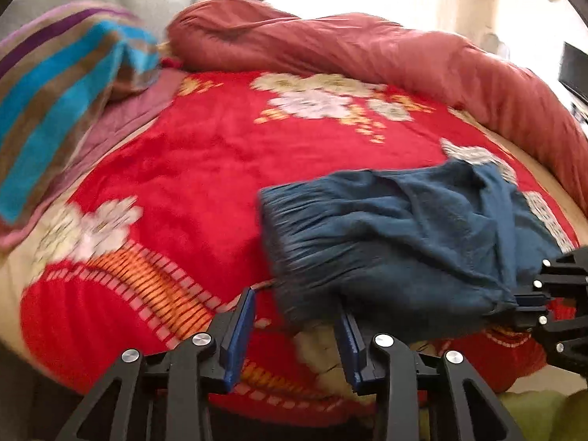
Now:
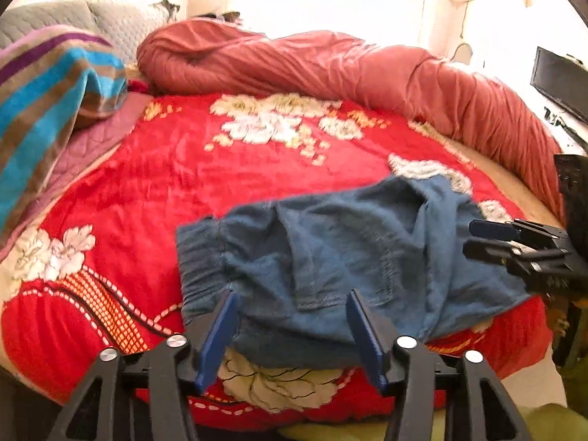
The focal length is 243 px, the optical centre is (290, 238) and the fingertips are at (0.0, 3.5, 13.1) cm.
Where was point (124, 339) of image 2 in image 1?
[177, 322]
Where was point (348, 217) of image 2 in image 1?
[424, 196]
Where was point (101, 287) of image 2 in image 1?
[149, 265]
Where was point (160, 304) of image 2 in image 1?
[231, 282]
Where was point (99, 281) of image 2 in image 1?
[147, 259]
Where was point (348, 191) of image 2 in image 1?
[415, 170]
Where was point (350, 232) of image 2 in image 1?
[429, 212]
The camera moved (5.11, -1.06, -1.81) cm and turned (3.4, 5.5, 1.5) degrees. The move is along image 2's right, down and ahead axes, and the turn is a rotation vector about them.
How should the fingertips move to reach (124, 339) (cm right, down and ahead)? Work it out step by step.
In image 1: (177, 322)
Lens distortion: too large to triangulate
Depth by eye ≈ 14.2 cm
Right of the camera ≈ -12.6 cm
Down from the camera ≈ 7.7 cm
From the fingertips = (right, down, depth) - fingertips = (-12.6, 7.7, 14.2) - (0.0, 3.5, 13.1) = (-12.6, 4.2, 1.1) cm
Between the fingers? no
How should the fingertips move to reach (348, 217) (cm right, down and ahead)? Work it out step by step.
In image 1: (424, 196)
Lens distortion: too large to triangulate
Depth by eye ≈ 24.2 cm
Right of the camera = (x - centre x) × depth / focal length = (348 - 290) × 24.2 / 243 = 5.8 cm
Down from the camera = (y - centre y) × depth / focal length = (217 - 238) × 24.2 / 243 = -2.1 cm
From the fingertips = (right, down, depth) - fingertips = (5.8, -2.1, 24.2) - (0.0, 3.5, 13.1) = (5.8, -5.6, 11.1) cm
Between the fingers? no
